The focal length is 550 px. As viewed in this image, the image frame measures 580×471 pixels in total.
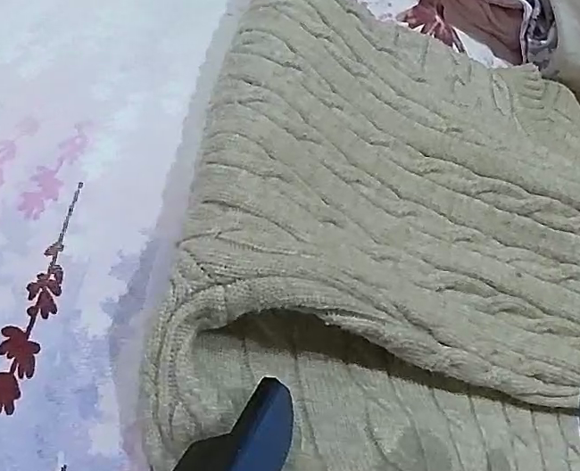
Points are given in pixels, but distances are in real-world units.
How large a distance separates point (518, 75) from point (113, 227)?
0.23 m

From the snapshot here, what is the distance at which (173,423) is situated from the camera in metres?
0.11

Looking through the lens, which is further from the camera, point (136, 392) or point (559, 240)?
point (559, 240)

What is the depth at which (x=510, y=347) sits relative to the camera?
162 millimetres

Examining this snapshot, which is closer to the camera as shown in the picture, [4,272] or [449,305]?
[4,272]

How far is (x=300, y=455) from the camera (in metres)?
0.12

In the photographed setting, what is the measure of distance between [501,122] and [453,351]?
13.2 cm

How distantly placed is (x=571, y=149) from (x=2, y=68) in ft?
0.88

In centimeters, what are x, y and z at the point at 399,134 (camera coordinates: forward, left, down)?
(19.2, -3.8, -3.6)

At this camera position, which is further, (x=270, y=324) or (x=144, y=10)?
(x=144, y=10)

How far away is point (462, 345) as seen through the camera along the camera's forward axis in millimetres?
151

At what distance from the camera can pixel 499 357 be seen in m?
0.16

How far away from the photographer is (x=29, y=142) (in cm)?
14.1

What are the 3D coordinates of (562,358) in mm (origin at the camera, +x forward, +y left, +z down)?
(170, -93, 43)

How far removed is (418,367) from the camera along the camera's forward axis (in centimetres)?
15.2

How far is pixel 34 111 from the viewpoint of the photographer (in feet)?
0.48

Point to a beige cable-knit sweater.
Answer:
[441,219]

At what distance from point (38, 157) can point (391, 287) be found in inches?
4.15
